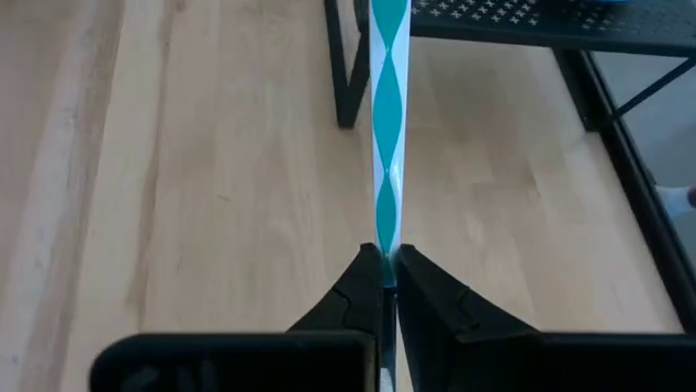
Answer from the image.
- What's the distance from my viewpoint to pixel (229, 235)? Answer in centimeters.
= 29.9
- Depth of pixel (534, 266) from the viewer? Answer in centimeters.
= 34.0
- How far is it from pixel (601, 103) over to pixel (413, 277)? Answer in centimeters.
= 46.8
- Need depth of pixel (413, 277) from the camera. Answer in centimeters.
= 8.0
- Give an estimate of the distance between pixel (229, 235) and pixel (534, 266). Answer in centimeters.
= 28.5
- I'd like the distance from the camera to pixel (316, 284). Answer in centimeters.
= 29.6
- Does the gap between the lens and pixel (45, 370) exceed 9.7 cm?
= Yes
